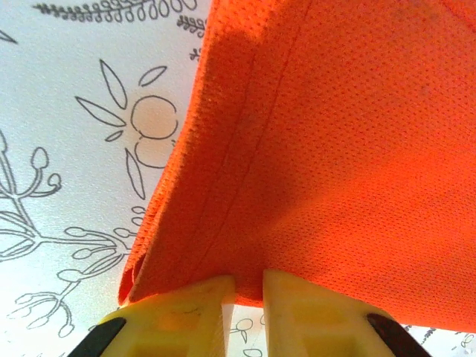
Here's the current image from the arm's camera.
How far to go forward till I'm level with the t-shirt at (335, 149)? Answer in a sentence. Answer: The approach-axis offset between the TCP and the t-shirt at (335, 149) is 0.7 cm.
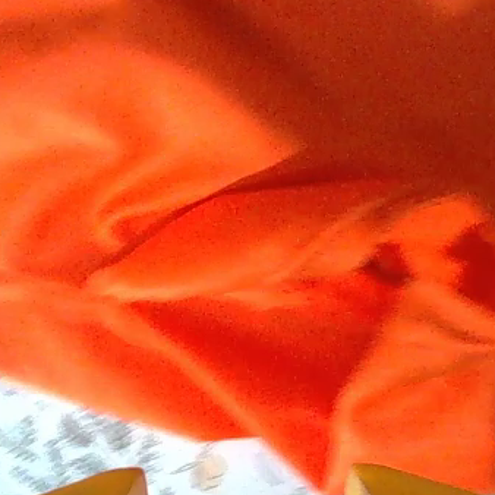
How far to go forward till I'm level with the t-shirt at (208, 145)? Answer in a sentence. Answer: The approach-axis offset between the TCP and the t-shirt at (208, 145) is 11.6 cm.
